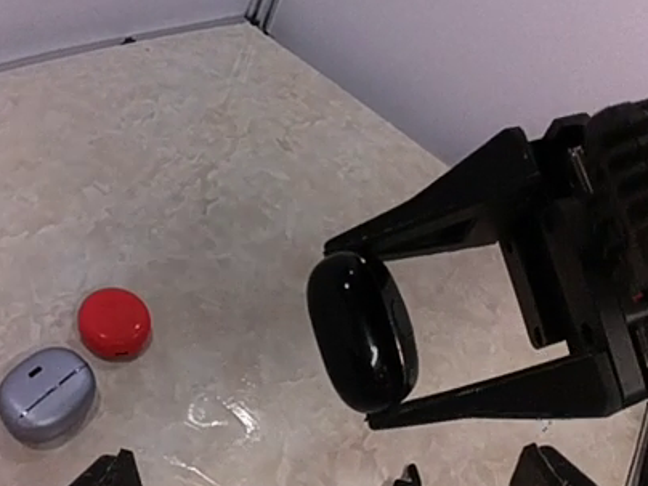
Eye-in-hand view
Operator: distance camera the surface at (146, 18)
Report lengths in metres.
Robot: 0.671
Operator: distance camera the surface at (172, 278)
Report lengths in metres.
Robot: 0.414
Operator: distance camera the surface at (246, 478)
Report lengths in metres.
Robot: 0.325
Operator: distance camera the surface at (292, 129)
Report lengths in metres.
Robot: 0.613
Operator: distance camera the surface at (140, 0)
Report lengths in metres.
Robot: 0.640
